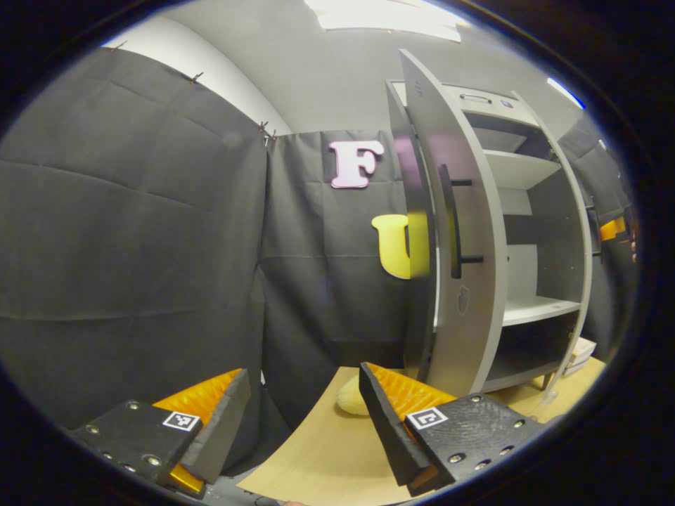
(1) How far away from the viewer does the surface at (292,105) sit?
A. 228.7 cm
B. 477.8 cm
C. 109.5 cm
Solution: A
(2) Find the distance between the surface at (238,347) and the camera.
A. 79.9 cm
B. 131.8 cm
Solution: A
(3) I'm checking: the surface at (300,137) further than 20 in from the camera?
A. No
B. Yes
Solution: B
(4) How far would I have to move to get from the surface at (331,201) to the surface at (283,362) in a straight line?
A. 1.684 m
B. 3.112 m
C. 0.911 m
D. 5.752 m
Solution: C
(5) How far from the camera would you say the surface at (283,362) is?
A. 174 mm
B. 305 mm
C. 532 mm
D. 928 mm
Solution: D
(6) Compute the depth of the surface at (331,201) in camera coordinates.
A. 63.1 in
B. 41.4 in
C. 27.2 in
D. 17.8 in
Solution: B
